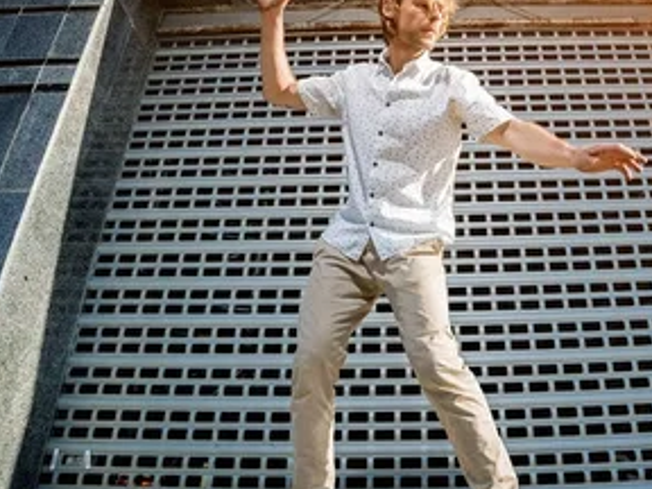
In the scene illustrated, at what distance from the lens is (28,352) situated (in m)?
4.45

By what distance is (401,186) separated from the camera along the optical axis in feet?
7.67

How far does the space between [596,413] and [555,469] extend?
49 centimetres

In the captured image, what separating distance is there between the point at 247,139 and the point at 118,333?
192 centimetres

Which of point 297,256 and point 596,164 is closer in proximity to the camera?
point 596,164

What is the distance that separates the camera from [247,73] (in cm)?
569

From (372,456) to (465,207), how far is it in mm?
2006

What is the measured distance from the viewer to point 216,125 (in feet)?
17.8

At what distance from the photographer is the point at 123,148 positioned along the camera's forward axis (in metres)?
5.44

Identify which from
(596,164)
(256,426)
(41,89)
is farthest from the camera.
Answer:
(41,89)

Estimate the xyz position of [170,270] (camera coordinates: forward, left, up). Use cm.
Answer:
(483, 119, -18)

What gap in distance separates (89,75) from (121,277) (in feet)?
5.89

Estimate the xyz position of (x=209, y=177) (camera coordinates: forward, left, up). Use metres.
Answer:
(5.17, 0.98, 0.61)

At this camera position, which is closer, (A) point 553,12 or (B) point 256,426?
(B) point 256,426

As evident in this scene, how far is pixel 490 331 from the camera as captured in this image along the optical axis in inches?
161

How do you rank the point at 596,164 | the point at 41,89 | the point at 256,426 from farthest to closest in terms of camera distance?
the point at 41,89 > the point at 256,426 > the point at 596,164

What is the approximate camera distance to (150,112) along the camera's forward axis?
18.6 ft

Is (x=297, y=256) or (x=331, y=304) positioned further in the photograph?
(x=297, y=256)

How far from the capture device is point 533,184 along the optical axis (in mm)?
4533

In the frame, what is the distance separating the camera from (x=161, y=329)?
4.64m

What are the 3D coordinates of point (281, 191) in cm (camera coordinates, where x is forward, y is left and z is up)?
(493, 34, 48)

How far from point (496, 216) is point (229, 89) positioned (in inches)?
115

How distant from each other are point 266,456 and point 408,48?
2.87m
